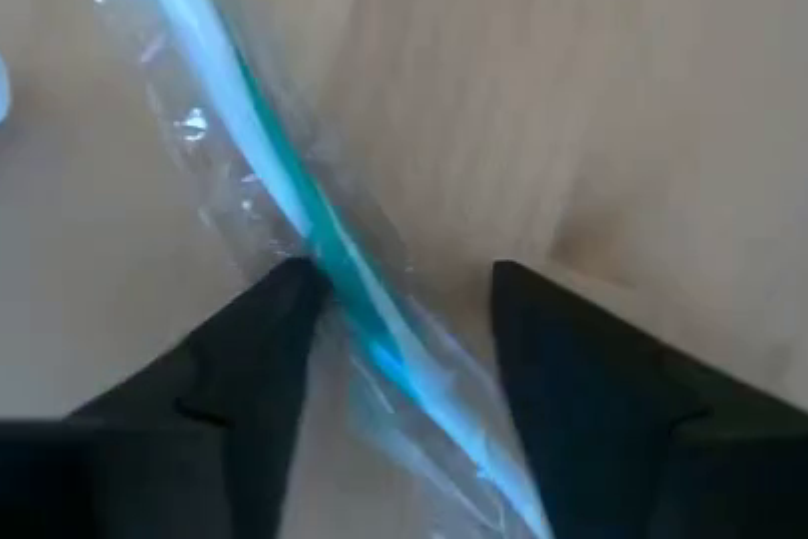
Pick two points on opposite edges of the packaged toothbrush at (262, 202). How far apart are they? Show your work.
Real span ≈ 2.1 cm
Endpoints: (220, 230), (328, 159)
Apparent span = sqrt((328 - 220)^2 + (230 - 159)^2) = 129 px
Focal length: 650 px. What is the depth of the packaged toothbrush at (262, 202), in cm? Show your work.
Distance = focal length * real span / apparent span = 650 * 2.1 / 129 = 10.6 cm
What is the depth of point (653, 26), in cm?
10.7
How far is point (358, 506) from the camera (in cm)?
10.4
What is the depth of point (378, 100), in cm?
10.4
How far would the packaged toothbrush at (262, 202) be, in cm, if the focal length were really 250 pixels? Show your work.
Distance = focal length * real span / apparent span = 250 * 2.1 / 129 = 4.1 cm
